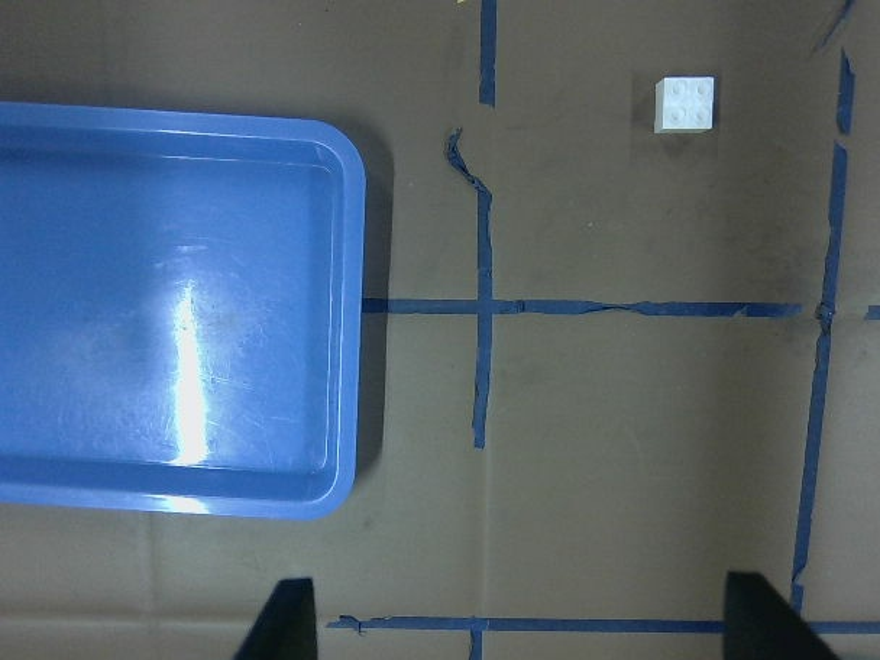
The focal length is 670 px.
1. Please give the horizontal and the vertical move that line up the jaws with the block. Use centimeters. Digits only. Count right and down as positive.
12.5, -18.5
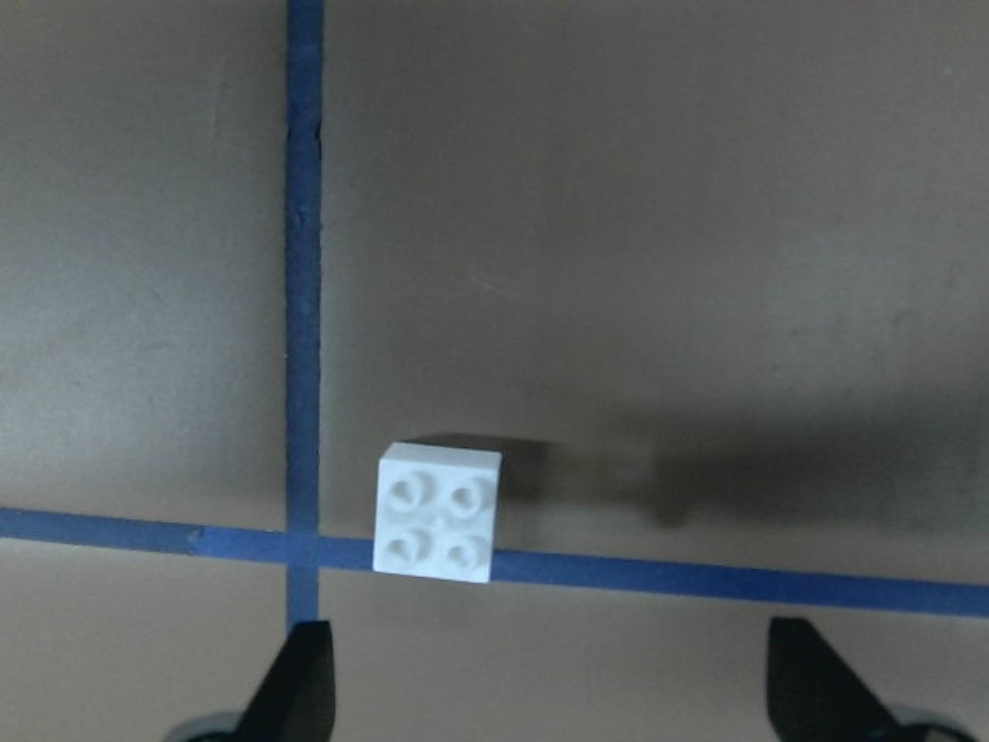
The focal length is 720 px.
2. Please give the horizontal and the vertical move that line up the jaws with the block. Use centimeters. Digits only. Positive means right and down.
-2.9, -2.3
